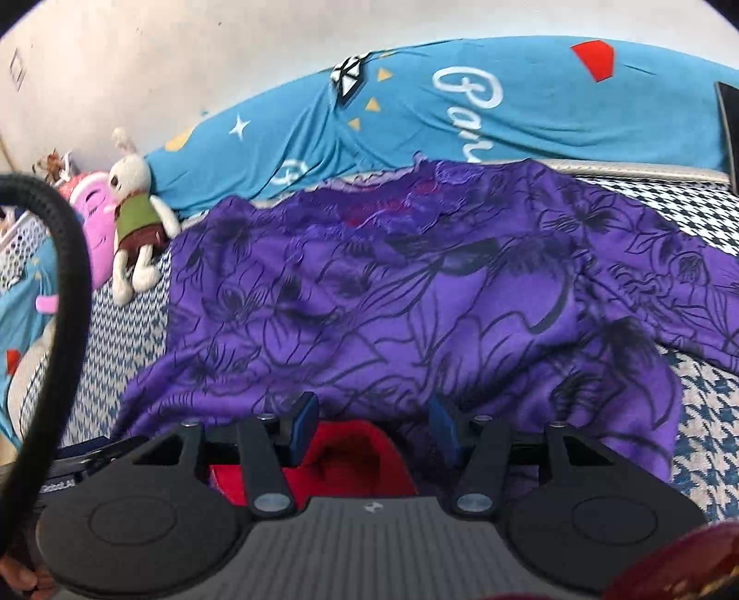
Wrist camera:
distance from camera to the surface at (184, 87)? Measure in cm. Roughly 51.8 cm.
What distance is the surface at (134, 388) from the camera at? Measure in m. Roughly 0.248 m.
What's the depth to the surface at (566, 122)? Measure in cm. Roughly 31.7 cm.
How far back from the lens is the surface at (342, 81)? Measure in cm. Roughly 38.6 cm.
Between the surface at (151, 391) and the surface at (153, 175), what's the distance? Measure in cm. Roughly 56.8 cm.
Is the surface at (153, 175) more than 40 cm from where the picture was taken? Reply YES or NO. YES.
